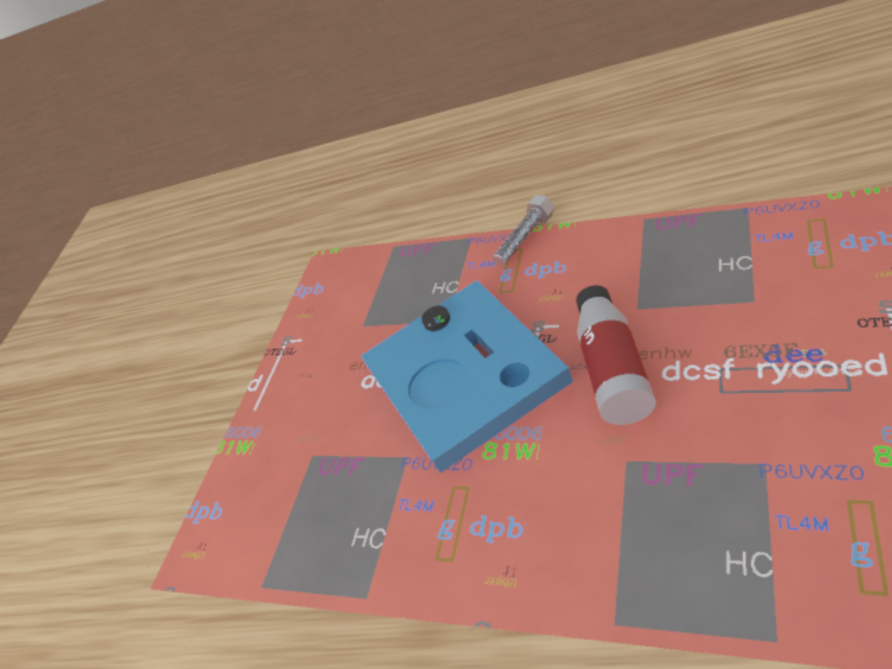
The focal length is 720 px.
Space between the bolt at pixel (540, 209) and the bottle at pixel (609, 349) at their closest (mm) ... 110
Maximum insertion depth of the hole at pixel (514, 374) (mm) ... 17
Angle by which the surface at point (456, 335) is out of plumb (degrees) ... 90
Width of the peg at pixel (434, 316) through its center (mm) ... 27
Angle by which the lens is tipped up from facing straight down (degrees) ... 47
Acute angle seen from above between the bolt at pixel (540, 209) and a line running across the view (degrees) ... 53
